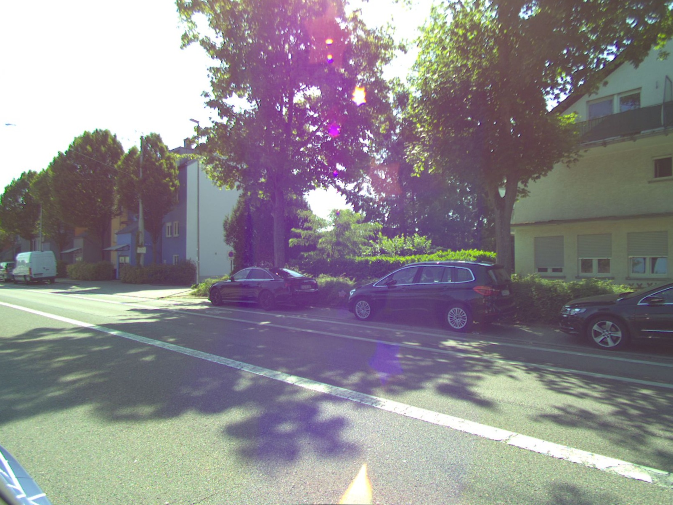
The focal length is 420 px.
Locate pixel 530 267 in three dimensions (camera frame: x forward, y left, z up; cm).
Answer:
(1907, -880, -65)

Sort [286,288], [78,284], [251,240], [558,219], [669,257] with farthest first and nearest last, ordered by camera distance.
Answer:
[78,284]
[251,240]
[558,219]
[669,257]
[286,288]

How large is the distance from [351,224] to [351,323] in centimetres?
953

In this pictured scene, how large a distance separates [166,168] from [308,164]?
56.9 ft

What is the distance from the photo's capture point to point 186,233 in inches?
1317

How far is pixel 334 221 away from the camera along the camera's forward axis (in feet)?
73.9

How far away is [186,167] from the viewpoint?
33586mm

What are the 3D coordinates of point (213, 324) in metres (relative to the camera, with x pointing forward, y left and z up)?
(10.59, 3.10, -1.76)

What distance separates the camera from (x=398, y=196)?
114 ft

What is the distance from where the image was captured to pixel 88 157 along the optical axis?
36365 mm

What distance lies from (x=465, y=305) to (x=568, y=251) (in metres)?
10.7

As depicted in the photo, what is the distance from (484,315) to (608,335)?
2.36 metres

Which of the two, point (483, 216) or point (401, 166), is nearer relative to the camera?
point (401, 166)

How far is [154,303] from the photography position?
17.5 m

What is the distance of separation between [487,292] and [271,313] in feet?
23.9

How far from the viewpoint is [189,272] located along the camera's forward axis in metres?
32.9

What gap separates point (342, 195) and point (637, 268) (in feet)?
74.6

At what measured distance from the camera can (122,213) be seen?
37881 millimetres

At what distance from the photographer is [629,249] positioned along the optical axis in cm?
1621

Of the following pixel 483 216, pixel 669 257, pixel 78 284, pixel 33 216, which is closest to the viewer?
pixel 669 257

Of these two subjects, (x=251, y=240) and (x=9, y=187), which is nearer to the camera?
(x=251, y=240)

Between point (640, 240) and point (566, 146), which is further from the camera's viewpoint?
point (640, 240)

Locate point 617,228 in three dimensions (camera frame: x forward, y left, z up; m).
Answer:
(16.52, -11.05, 0.92)
